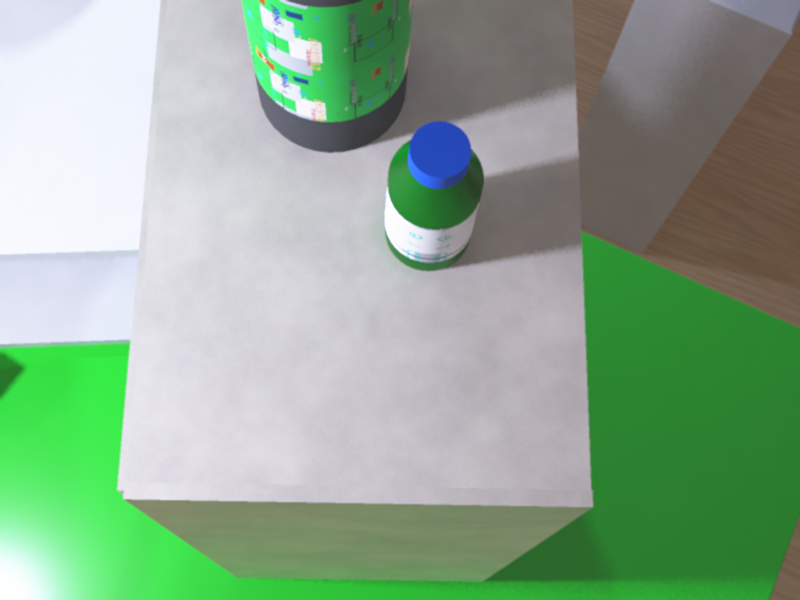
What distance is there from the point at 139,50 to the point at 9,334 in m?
0.371

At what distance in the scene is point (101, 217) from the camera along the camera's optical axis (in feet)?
3.157

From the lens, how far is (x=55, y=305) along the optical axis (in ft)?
3.994

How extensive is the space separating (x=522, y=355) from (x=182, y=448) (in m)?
0.192

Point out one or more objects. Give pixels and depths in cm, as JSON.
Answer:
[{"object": "bottle", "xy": [432, 197], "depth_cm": 56.3}]

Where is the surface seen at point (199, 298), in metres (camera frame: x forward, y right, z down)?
(0.637, -0.112, -0.001)

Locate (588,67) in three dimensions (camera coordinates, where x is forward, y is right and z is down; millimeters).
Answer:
(2367, 391, -482)

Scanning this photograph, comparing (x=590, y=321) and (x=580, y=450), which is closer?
(x=580, y=450)

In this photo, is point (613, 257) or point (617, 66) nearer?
point (613, 257)

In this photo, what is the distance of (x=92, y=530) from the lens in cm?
116.2

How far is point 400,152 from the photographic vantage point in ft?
1.897

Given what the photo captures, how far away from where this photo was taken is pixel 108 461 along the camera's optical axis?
1184 mm

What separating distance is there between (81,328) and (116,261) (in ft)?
0.269

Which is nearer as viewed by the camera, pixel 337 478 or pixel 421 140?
pixel 421 140

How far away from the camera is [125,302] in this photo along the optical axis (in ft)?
4.006

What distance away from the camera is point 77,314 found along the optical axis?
47.84 inches

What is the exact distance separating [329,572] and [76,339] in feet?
1.230

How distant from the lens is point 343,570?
41.12 inches
